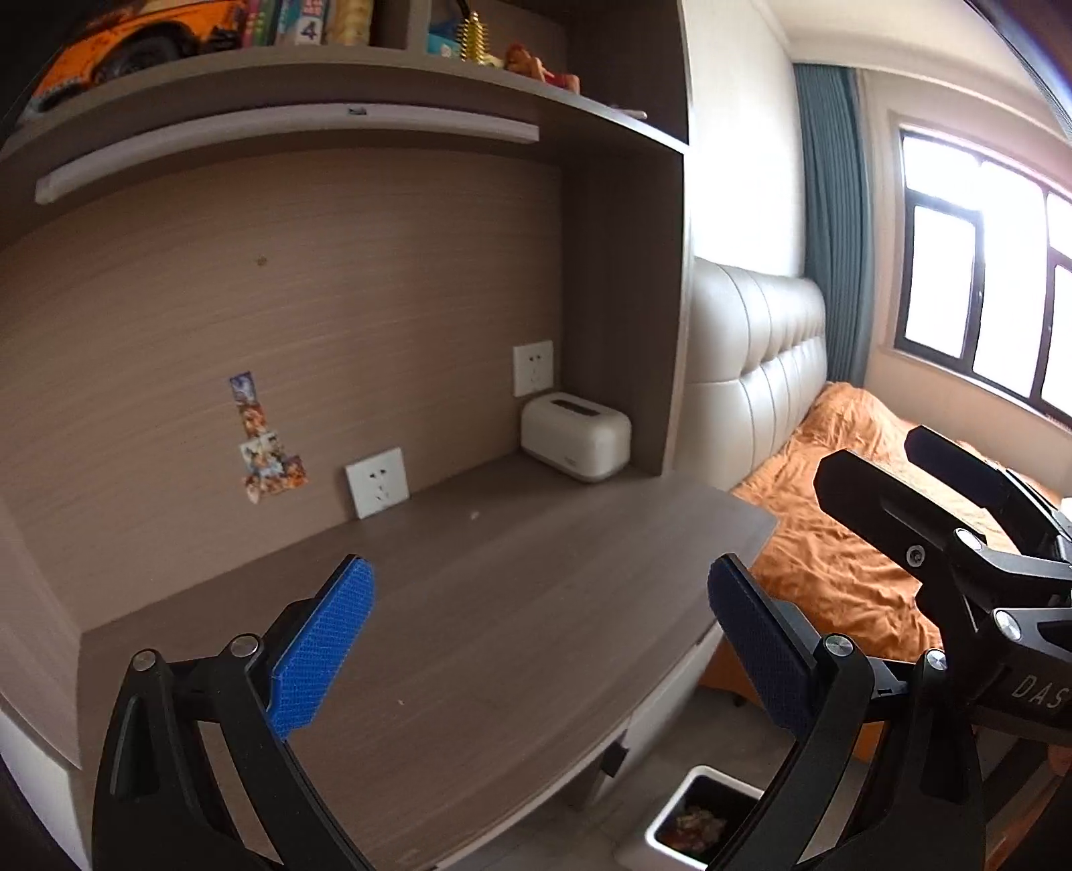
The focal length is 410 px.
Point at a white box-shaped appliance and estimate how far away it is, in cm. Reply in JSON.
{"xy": [582, 437], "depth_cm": 60.7}
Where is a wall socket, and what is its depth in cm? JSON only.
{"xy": [377, 485], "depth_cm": 54.8}
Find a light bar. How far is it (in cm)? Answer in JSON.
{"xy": [411, 119], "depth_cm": 26.7}
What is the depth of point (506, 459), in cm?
70.8
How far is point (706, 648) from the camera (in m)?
0.59
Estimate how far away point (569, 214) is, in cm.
60.6
